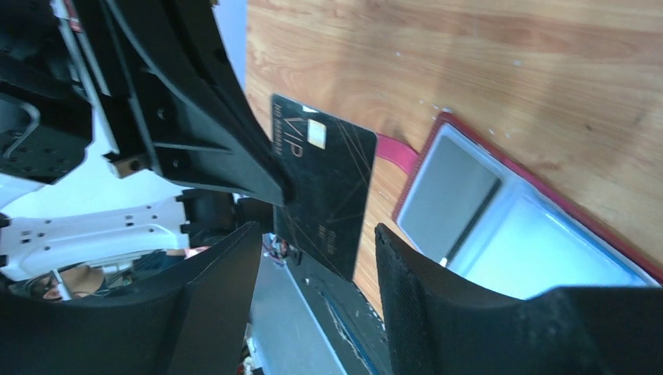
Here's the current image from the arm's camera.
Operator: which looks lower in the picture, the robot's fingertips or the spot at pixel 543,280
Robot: the spot at pixel 543,280
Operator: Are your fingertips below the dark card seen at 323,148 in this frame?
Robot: yes
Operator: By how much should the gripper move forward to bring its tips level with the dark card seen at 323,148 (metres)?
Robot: 0.019
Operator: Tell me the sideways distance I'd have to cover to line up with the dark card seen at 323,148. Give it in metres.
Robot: 0.004 right
